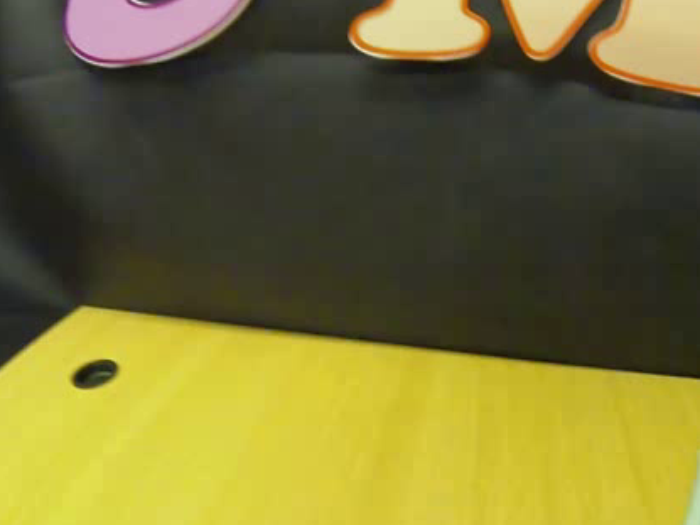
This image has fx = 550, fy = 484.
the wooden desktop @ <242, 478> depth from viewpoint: 410 millimetres
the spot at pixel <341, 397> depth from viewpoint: 515 millimetres
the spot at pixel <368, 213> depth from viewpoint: 538 millimetres
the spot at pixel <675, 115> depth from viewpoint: 425 millimetres
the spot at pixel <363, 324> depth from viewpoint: 596 millimetres
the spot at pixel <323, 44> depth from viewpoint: 476 millimetres
